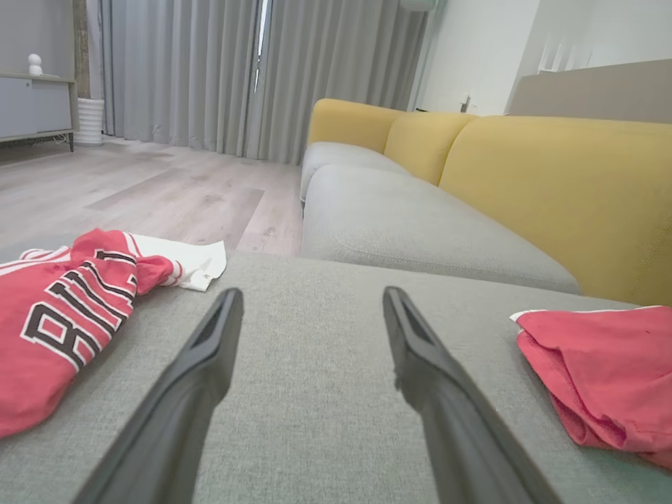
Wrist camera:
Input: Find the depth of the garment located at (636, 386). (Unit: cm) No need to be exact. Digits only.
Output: 26
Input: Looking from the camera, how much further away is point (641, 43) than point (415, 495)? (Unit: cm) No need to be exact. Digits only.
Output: 122
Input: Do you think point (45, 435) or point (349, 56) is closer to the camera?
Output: point (45, 435)
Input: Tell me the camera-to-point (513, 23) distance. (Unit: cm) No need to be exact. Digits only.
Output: 190
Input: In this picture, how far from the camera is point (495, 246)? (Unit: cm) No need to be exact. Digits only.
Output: 79
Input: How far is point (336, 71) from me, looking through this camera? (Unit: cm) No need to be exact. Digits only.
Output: 347
